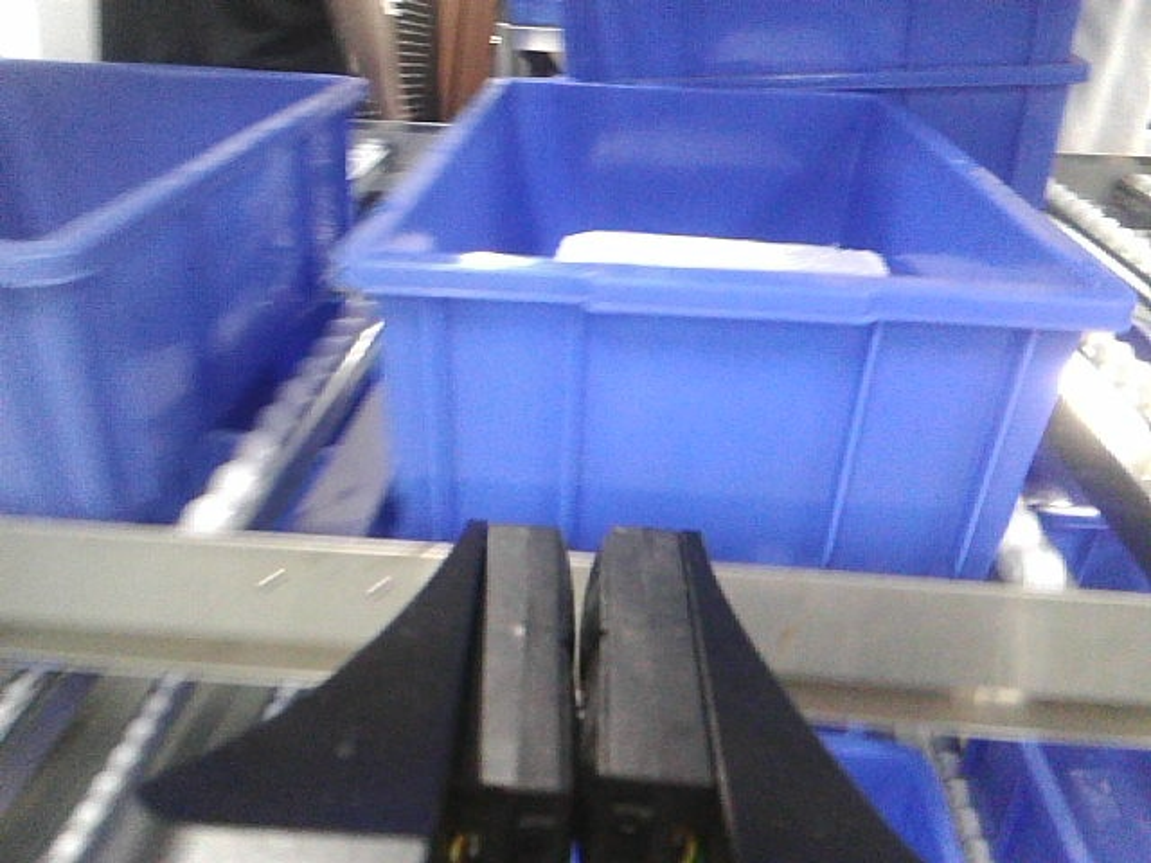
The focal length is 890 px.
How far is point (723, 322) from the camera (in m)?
0.403
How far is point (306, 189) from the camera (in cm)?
70.4
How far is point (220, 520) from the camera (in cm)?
51.0
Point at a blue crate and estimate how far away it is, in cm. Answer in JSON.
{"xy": [720, 398], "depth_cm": 42.5}
